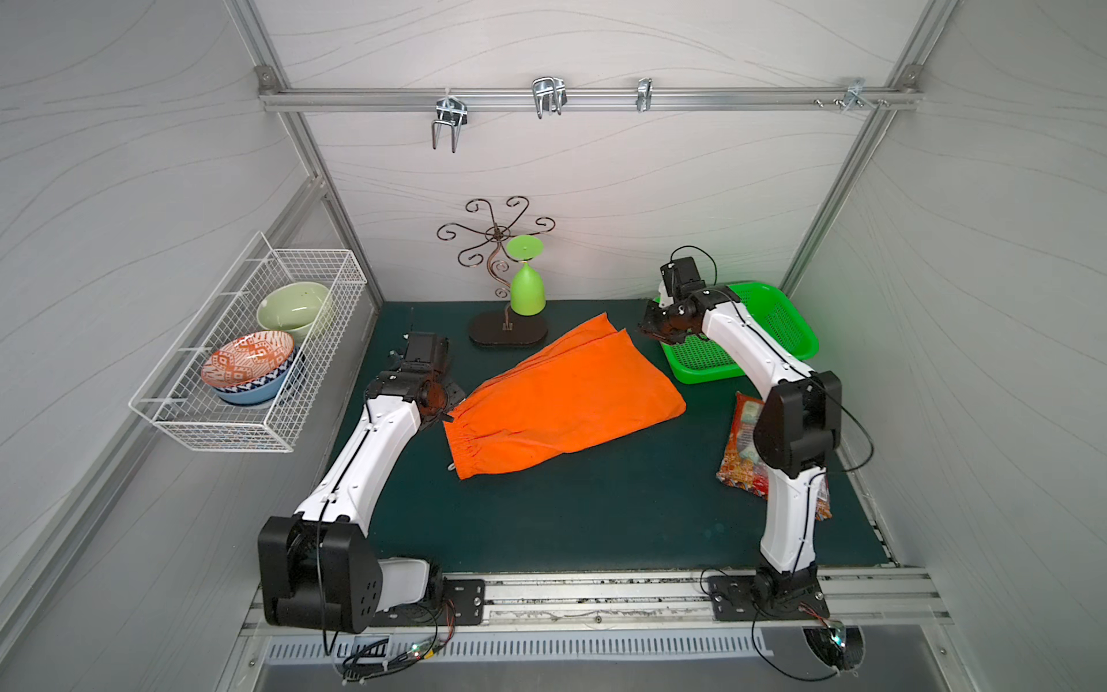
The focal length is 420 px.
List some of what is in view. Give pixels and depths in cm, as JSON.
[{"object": "green plastic goblet", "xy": [528, 297], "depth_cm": 94.0}, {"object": "dark metal scroll cup stand", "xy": [508, 328], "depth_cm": 115.0}]
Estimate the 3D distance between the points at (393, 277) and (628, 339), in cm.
67.8
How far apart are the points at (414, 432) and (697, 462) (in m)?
0.629
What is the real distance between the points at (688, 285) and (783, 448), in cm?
32.3
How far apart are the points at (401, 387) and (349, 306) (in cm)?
28.2
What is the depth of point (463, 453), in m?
0.882
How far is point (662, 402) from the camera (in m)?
0.997
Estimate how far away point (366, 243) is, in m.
1.102
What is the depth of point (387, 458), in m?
0.502
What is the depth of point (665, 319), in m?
0.821
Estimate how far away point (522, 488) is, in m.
0.893
